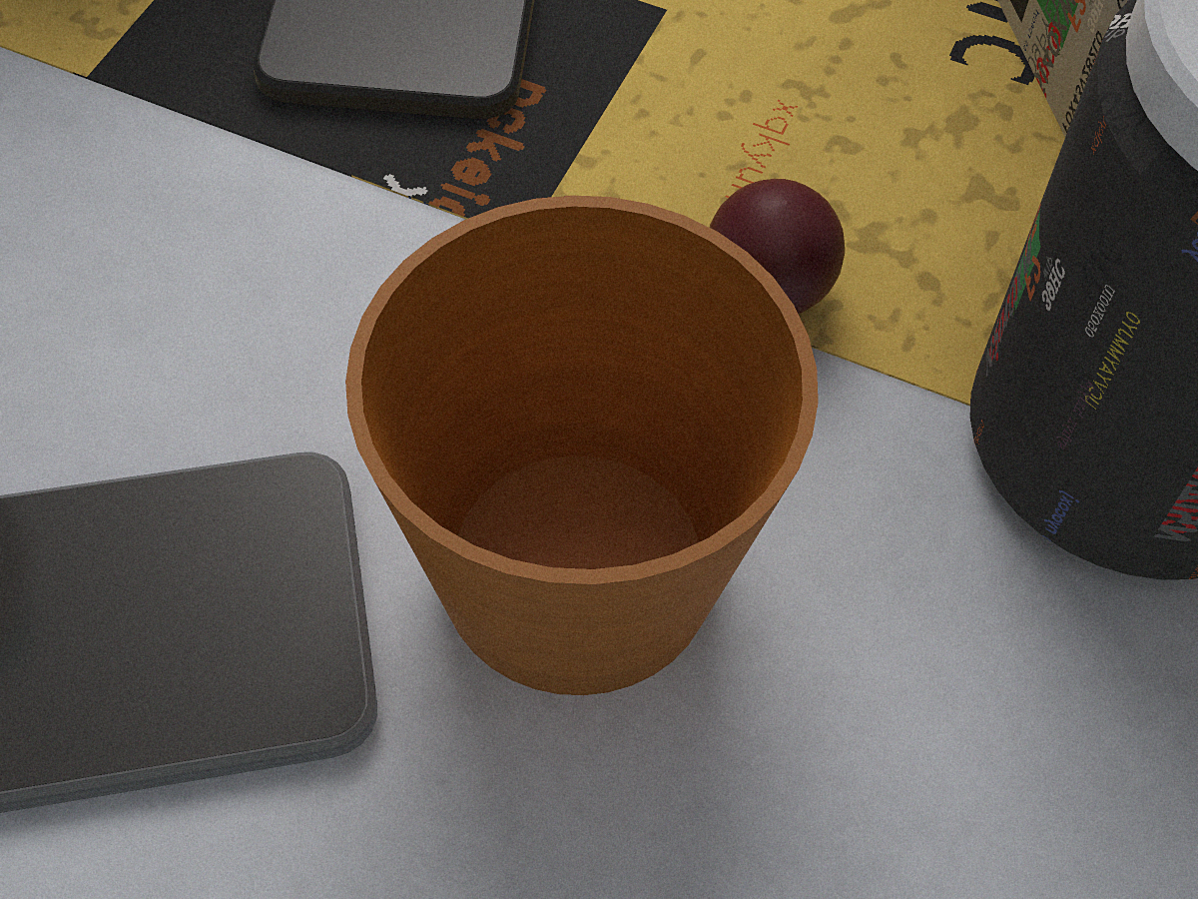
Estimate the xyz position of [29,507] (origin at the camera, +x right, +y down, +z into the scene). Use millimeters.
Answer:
(-131, 13, 376)

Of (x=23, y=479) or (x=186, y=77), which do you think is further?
(x=186, y=77)

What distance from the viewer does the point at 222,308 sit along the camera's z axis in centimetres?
41.8

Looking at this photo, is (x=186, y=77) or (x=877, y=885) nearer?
(x=877, y=885)

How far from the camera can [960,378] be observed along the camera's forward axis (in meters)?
0.411

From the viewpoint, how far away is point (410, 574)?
14.89 inches

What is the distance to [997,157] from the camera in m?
0.451

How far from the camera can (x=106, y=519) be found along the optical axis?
14.75 inches

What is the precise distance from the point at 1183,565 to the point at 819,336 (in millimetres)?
105

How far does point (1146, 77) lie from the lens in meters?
0.289

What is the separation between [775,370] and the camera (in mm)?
329

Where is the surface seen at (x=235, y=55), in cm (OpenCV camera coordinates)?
(-10.4, -11.2, 46.5)

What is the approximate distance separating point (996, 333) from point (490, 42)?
0.171 m

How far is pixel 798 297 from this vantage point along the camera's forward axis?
1.309ft

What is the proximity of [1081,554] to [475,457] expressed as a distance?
0.141 meters

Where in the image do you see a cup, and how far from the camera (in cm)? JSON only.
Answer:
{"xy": [580, 429], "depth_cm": 38.5}

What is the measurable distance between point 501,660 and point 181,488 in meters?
0.089
